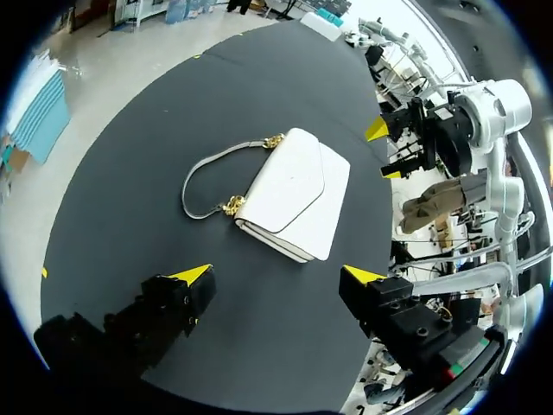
Q1. Check whether the distance from the camera to the strap at (x=200, y=163) is below 40 centimeters.
A1. yes

Q2. Check whether the distance from the camera to the point at (x=406, y=114) is below 50 centimeters.
A2. yes

Q3. Check whether the distance from the camera to the point at (x=232, y=145) is below 18 centimeters.
A3. no

Q4. Check whether the distance from the camera to the point at (x=284, y=179) is below 39 centimeters.
A4. yes

Q5. Check whether the distance from the camera to the point at (x=278, y=283) is below 16 centimeters.
A5. no

Q6. Check whether the distance from the camera to the point at (x=331, y=99) is below 30 centimeters.
A6. no

Q7. Depth estimate for the point at (x=348, y=194), please. A rough figure will do.
A7. Around 40 centimeters.

Q8. What's the depth to the point at (x=358, y=279)? A rough figure will do.
A8. It's about 9 centimeters away.

